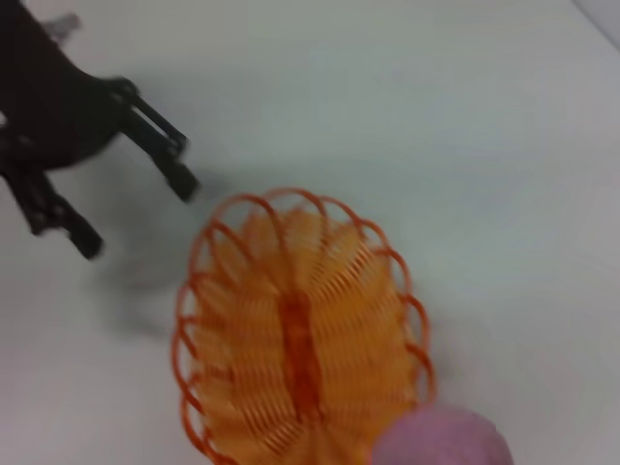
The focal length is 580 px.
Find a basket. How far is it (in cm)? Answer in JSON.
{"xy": [300, 357], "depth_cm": 32.1}
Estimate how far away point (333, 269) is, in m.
0.35
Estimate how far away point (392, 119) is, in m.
0.46
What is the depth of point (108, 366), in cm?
32.5
